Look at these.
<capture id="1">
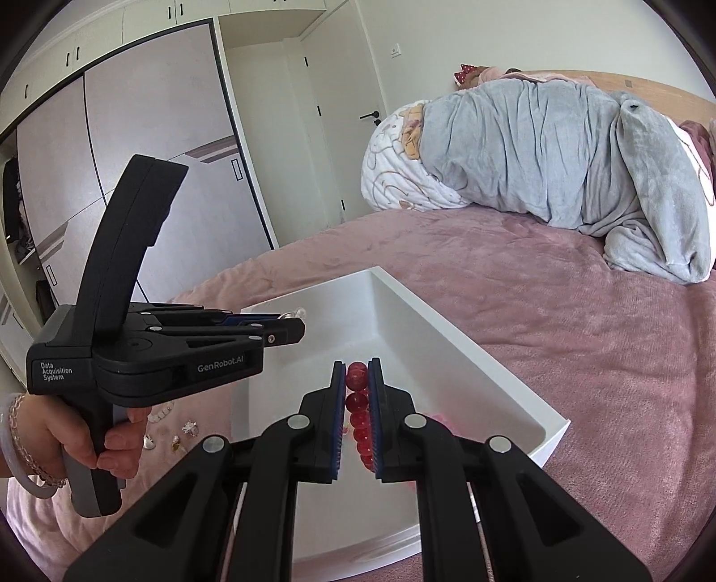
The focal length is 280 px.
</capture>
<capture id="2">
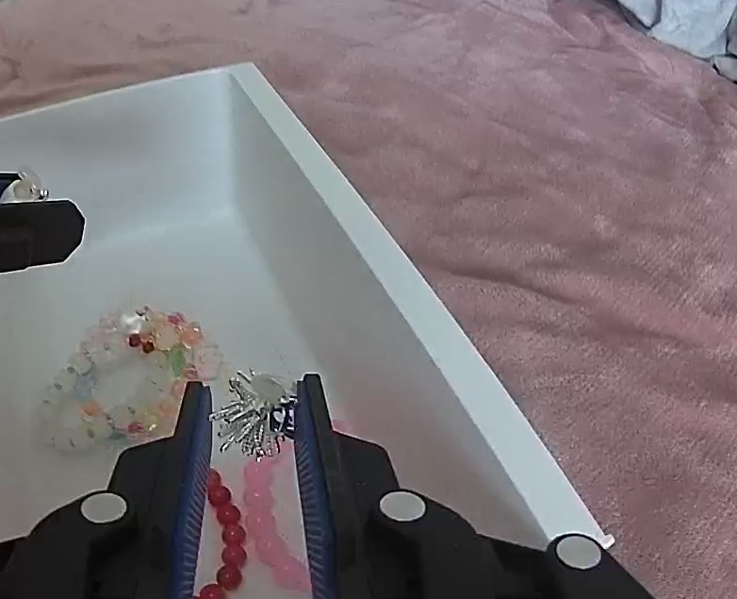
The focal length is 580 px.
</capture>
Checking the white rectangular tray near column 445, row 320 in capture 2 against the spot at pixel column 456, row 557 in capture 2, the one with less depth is the spot at pixel column 456, row 557 in capture 2.
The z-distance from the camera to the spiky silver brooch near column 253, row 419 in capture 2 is one hundred nineteen millimetres.
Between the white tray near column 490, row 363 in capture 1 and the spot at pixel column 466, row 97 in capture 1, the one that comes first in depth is the white tray near column 490, row 363 in capture 1.
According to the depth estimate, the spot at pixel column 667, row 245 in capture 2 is three hundred forty-two millimetres from the camera.
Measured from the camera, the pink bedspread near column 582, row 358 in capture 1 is two hundred twenty-four millimetres away.
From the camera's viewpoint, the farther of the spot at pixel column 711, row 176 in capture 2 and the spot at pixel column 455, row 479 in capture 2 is the spot at pixel column 711, row 176 in capture 2.
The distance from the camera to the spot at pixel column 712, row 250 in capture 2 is three hundred forty millimetres.
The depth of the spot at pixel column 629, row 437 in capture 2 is two hundred forty-nine millimetres.
